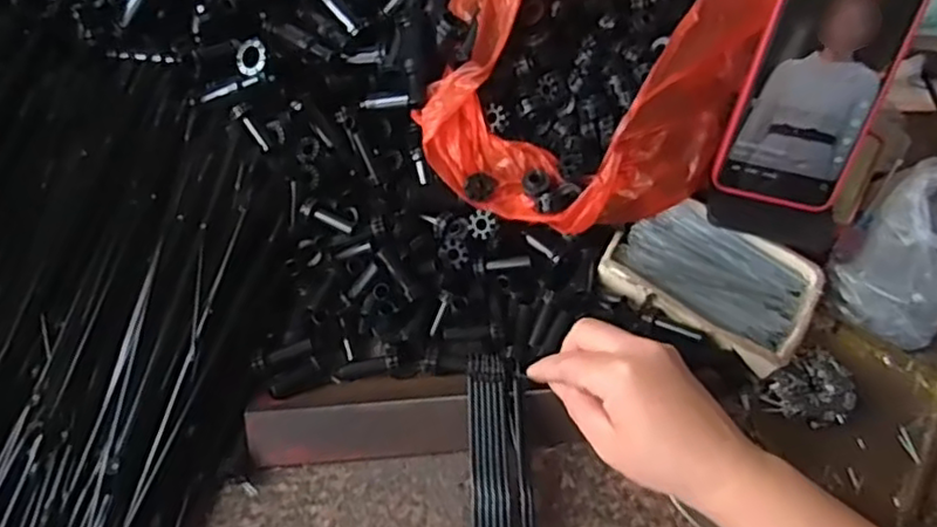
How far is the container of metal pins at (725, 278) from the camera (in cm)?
47.6
